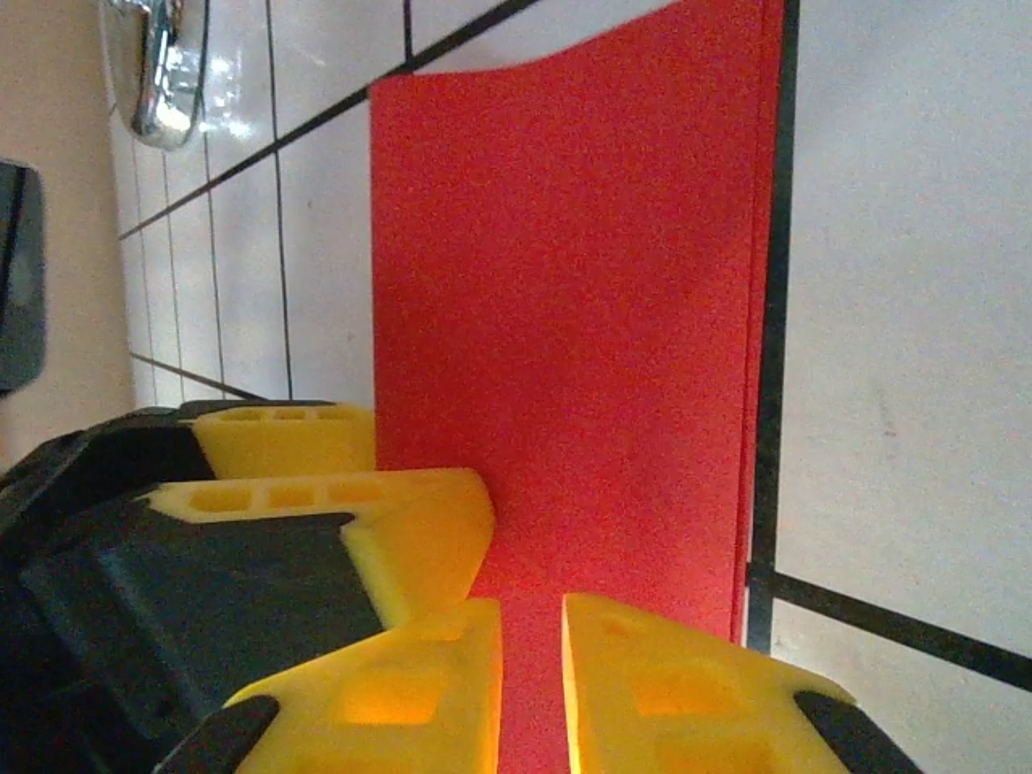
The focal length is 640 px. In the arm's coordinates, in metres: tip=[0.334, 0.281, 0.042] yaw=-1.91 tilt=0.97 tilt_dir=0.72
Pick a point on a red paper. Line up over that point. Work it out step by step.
Red paper: pixel (571, 202)
Where the gripper would land: (659, 583)
Gap right in the picture ≈ -0.017 m
Gap up in the picture ≈ 0.069 m
Picture right, in the arm's axes = (cos(yaw), sin(yaw)) = (cos(-1.91), sin(-1.91)) = (-0.333, -0.943)
Picture up, in the arm's axes = (-sin(yaw), cos(yaw)) = (0.943, -0.333)
Move = gap right × picture right + gap up × picture up = -0.017 × (-0.333, -0.943) + 0.069 × (0.943, -0.333) = (0.071, -0.007) m
Goal = tip + move = (0.334, 0.281) + (0.071, -0.007) = (0.405, 0.274) m
Distance to move = √(0.071² + (-0.007)²) = 0.071 m
Lined up already (within 0.02 m)? 0.071 ≥ 0.02, so no
